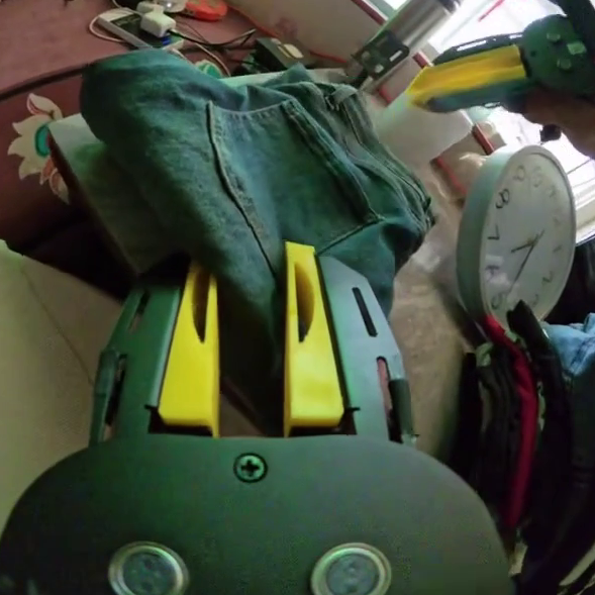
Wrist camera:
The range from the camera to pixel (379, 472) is 5.4 cm.
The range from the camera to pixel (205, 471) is 5.0 cm.
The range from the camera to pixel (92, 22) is 39.9 cm.
